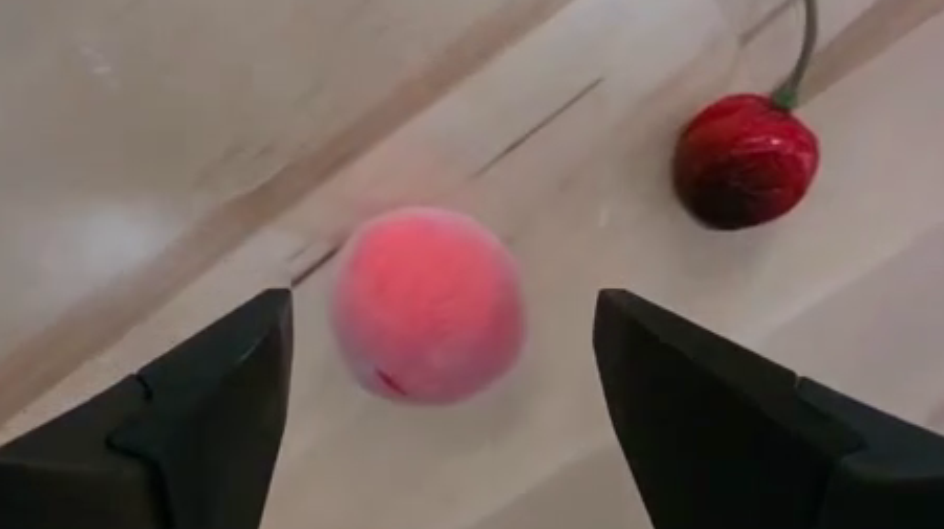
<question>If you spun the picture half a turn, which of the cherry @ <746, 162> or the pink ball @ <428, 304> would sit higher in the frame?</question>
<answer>the pink ball</answer>
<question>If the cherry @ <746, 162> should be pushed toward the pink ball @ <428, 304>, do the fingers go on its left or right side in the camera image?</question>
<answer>right</answer>
